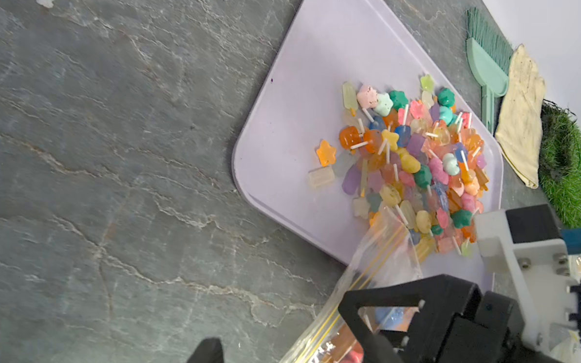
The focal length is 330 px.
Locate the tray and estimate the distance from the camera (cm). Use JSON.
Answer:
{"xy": [319, 49], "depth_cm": 31.0}

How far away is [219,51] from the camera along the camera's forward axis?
0.250 m

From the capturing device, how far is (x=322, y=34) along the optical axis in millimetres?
314

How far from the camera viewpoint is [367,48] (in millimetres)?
353

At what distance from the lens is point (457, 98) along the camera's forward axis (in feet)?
1.448

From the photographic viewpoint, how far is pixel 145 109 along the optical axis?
21.4cm

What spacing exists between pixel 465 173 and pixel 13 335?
0.418 metres

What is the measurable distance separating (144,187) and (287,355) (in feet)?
0.519

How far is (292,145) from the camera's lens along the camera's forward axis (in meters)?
0.278

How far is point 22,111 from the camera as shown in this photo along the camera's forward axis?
0.177 metres

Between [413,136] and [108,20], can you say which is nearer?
[108,20]

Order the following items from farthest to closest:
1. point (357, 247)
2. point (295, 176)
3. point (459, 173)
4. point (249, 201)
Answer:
1. point (459, 173)
2. point (357, 247)
3. point (295, 176)
4. point (249, 201)

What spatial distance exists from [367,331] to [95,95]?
0.689 feet

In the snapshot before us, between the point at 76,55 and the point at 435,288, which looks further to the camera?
the point at 76,55

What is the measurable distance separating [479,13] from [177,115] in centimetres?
53.6

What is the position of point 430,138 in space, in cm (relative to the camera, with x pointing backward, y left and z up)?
(-37.5, -15.9, 4.6)

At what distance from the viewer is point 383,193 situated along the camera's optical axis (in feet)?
1.032

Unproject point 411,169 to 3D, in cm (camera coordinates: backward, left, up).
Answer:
(-33.2, -12.1, 1.2)
